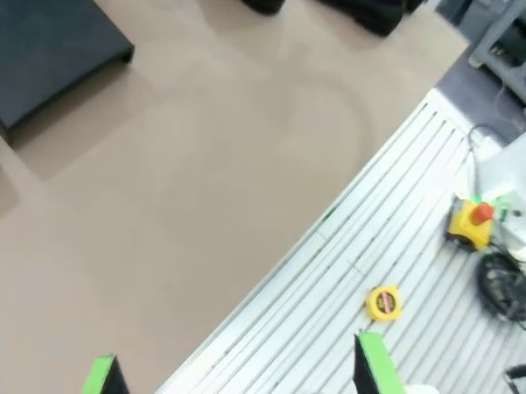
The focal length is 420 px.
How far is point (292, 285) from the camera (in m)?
0.690
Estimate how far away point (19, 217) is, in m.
0.502
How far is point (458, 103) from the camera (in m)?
2.046
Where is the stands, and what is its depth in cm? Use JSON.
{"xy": [33, 35], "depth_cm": 50.1}
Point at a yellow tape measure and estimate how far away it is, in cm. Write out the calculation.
Pixel: (384, 301)
Edge pixels: (381, 285), (384, 320)
Size in the image = √((384 − 381)² + (320 − 285)²) = 35 px
True size ≈ 6.0 cm
Distance from the camera = focal length × true size ÷ size in the image = 420 × 6.0 ÷ 35 = 72.0 cm
